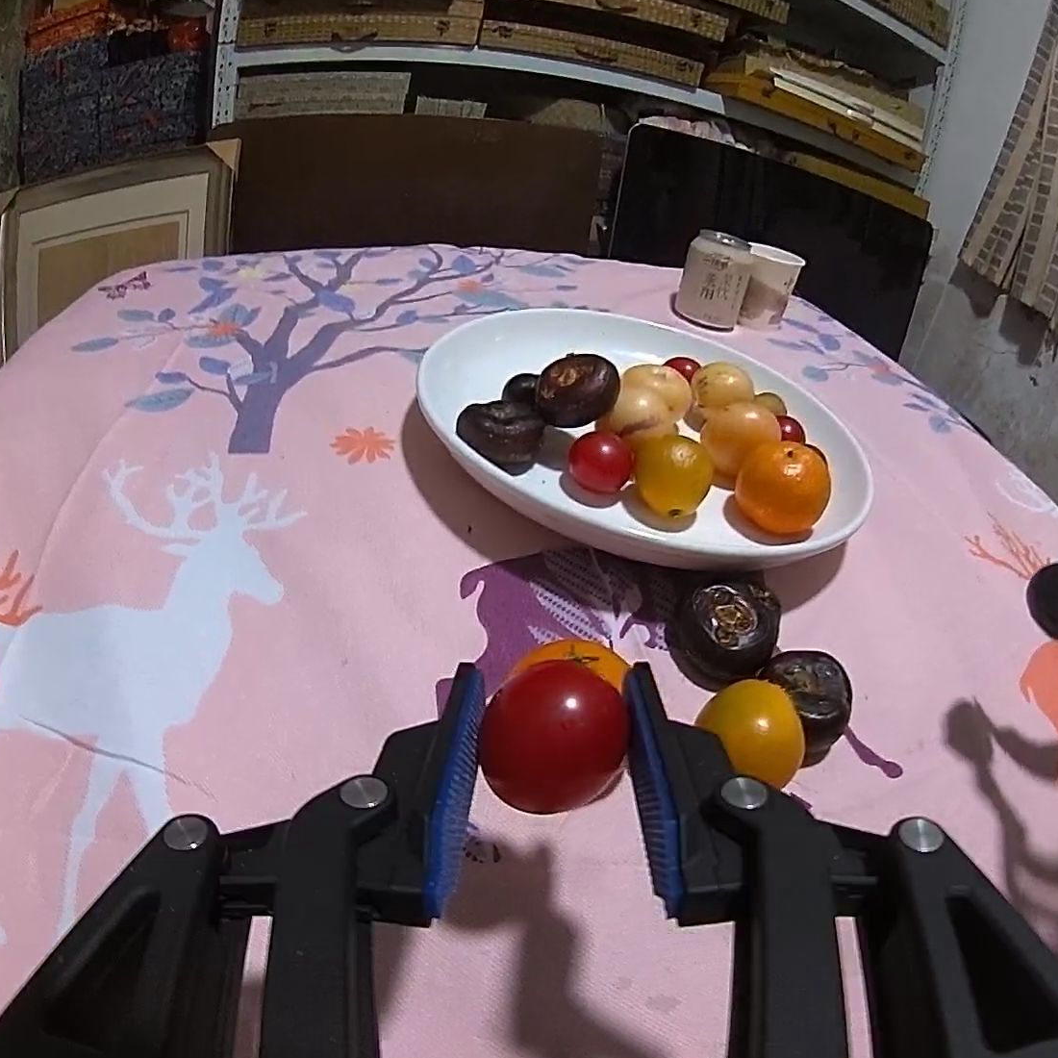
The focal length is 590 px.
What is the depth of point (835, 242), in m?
1.312
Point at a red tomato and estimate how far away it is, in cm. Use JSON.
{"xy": [557, 725], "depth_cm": 10.1}
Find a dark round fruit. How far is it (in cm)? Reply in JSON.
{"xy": [503, 434], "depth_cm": 26.7}
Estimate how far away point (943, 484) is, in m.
0.376
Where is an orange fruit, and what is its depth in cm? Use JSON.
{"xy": [781, 482], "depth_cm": 25.8}
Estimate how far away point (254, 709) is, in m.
0.171
